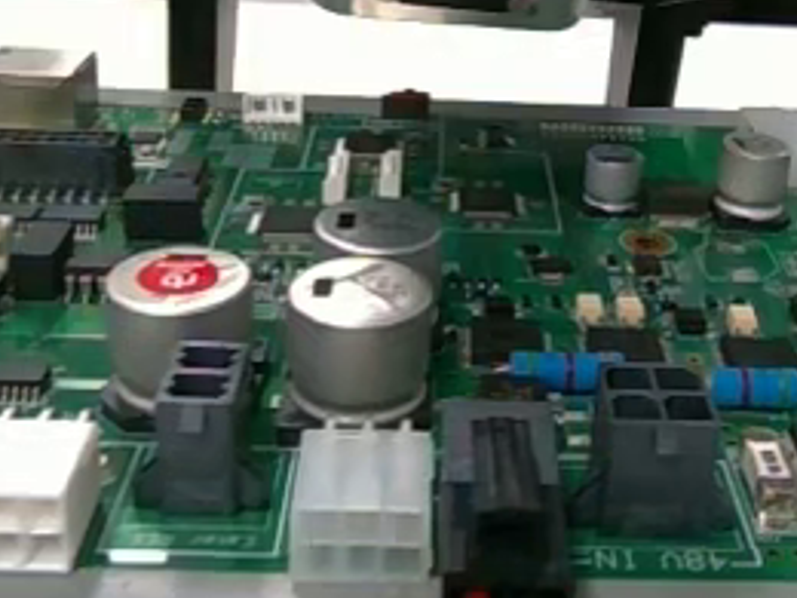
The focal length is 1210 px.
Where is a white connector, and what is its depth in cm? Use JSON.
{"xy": [357, 516], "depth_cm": 12.0}
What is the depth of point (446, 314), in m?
0.179
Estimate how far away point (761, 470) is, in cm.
13.7
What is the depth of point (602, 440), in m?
0.131
